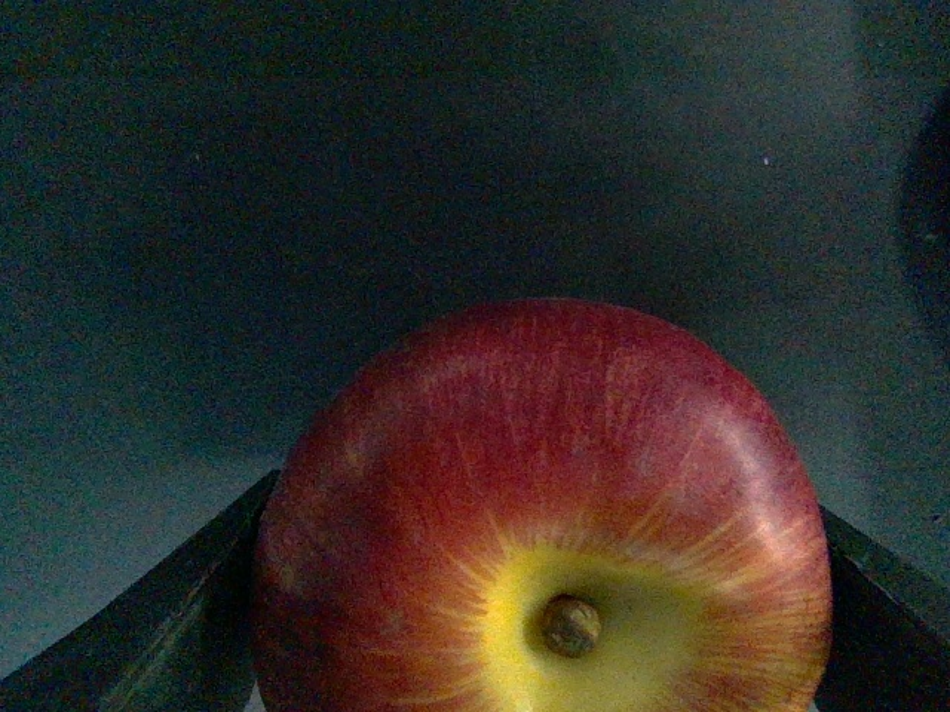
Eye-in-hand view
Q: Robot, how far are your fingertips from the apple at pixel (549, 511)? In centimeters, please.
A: 3.6 cm
